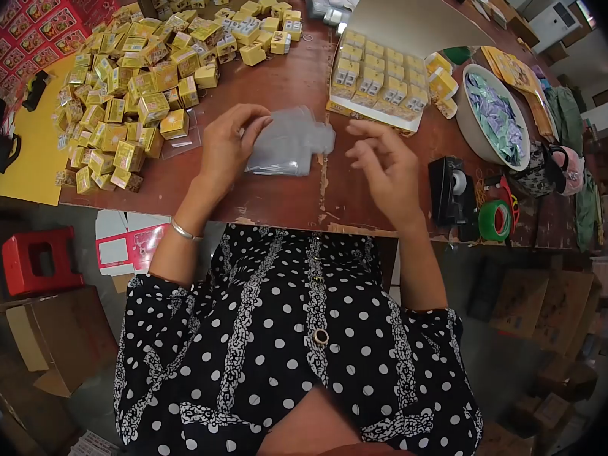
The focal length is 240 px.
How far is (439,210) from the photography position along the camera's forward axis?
44.9cm

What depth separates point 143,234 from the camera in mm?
756

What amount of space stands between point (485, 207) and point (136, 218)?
1.17 m

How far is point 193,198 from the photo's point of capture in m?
0.30

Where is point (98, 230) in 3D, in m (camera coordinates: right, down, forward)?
(-0.888, 0.020, 0.729)

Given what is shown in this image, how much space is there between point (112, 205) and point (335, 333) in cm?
48.0

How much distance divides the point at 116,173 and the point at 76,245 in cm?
99.4

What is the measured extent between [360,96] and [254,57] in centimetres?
24.3

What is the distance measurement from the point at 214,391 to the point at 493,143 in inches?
29.64

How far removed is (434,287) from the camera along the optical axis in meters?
0.32

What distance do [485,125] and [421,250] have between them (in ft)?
1.49

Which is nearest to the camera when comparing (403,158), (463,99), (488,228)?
(403,158)

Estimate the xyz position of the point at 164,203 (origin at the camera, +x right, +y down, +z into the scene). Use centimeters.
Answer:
(-26.7, -4.5, 39.4)

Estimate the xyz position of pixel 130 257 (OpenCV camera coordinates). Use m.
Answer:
(-0.697, 0.125, 0.756)

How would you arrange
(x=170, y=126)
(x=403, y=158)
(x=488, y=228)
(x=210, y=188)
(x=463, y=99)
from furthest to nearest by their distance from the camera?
(x=488, y=228) → (x=463, y=99) → (x=170, y=126) → (x=210, y=188) → (x=403, y=158)

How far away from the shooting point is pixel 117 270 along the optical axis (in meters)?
0.74

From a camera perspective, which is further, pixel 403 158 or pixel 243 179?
pixel 243 179

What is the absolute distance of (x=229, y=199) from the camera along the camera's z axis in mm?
416

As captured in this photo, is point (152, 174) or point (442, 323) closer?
point (442, 323)

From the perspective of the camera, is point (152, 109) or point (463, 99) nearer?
point (152, 109)

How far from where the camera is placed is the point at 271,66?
43.2cm

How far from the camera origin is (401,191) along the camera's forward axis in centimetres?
26.0

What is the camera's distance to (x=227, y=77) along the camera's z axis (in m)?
0.42
